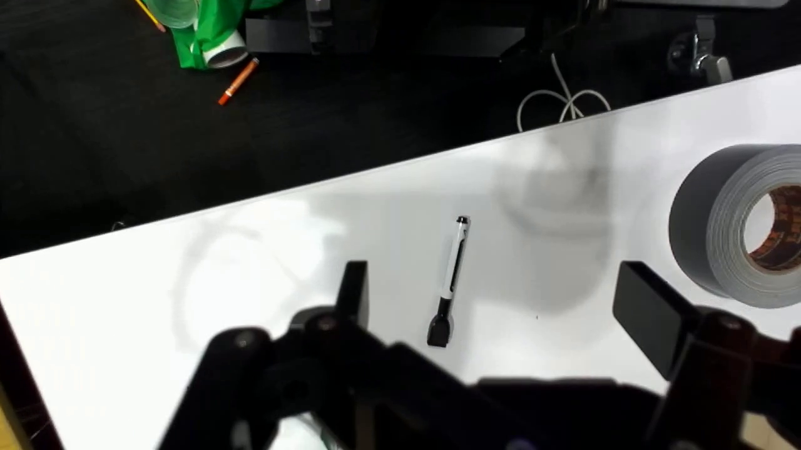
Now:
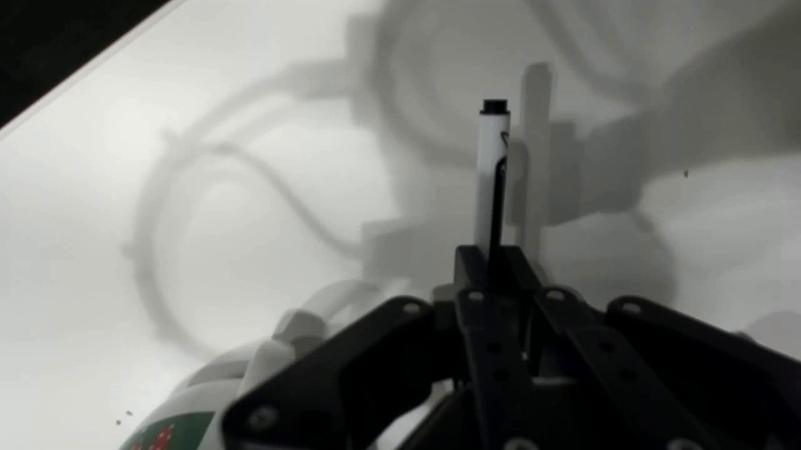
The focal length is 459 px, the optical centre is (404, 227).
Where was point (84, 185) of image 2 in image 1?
[247, 243]
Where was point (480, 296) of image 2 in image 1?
on the gripper
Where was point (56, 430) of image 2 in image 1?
[134, 382]
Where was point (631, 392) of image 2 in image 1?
on the gripper
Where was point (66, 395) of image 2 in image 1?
[158, 359]
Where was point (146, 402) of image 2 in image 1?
hidden
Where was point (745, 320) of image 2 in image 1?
hidden
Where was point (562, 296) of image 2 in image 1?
on the gripper
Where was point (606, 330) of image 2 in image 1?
on the gripper
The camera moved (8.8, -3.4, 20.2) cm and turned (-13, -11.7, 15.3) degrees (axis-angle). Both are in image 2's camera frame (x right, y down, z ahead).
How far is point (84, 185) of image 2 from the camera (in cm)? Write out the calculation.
In image 1: (247, 243)
Lens distortion: small
With the camera's turn undone = (247, 243) rotated by (13, 11.7, -15.3) degrees = (340, 168)
Disparity in x = 340 - 84 = 256 px
Pixels from centre = 340 - 404 = -64 px
Depth = (focal length · move right - pixels from centre · move ahead) / disparity = (459 · 8.8 - (-64) · 20.2) / 256 = (4039.2 - (-1292.8)) / 256 = 5332 / 256 = 20.8 cm
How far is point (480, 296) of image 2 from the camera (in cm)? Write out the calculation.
In image 1: it moves with the camera, so can't triangulate
Depth ≈ 12.8 cm
